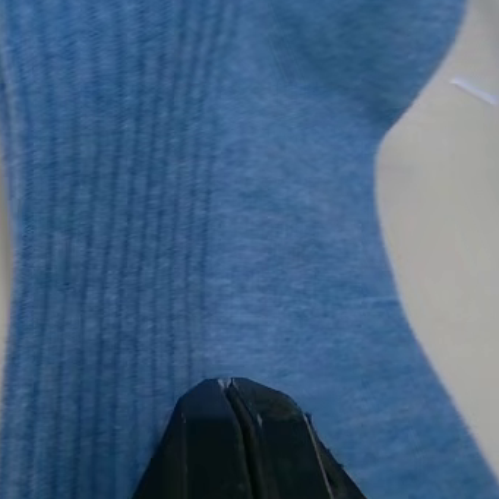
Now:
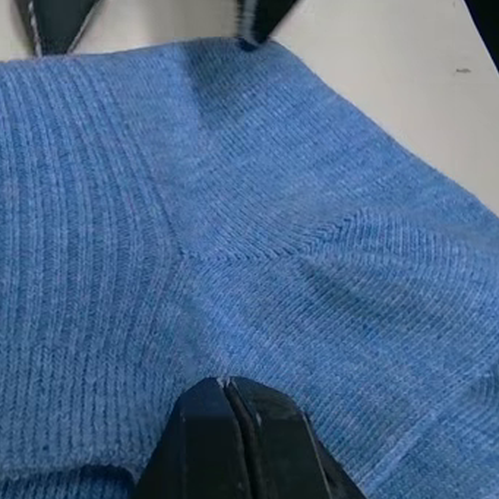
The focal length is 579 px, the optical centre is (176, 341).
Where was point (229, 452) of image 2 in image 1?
on the gripper
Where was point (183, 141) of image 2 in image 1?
hidden
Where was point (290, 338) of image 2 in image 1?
out of view
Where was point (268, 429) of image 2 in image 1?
on the gripper
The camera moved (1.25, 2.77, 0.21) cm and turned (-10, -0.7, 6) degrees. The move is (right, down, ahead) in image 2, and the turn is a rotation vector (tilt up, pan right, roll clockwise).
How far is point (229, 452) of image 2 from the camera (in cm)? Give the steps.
In image 1: it moves with the camera, so can't triangulate
Estimated depth ≈ 6.9 cm
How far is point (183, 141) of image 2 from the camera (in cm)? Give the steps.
In image 1: hidden, so can't triangulate
Estimated depth ≈ 12.2 cm
